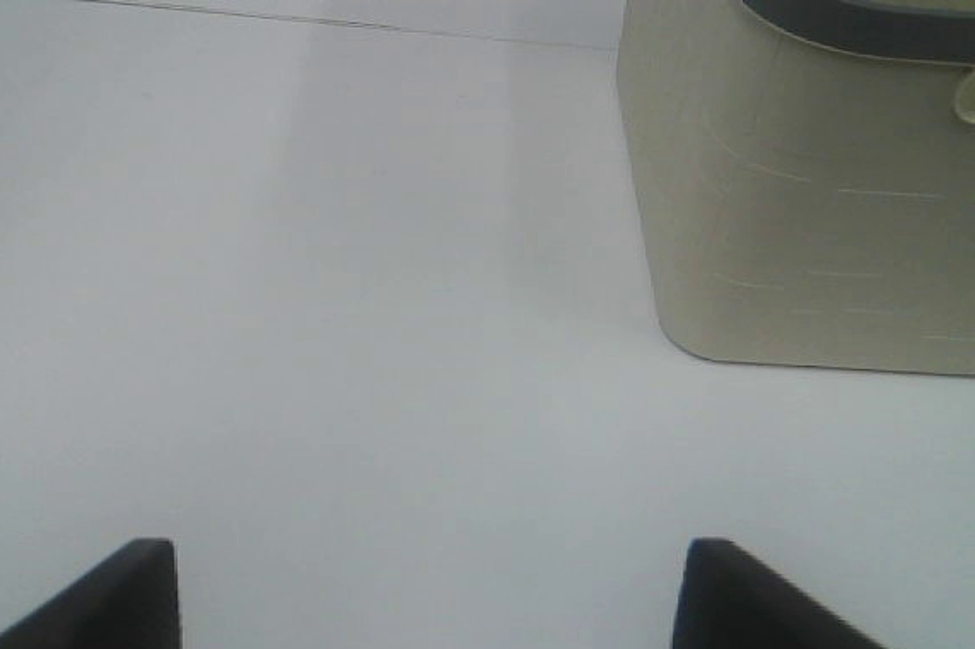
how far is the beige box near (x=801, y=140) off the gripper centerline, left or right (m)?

right by 0.157 m

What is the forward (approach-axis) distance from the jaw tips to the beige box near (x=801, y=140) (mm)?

258 mm

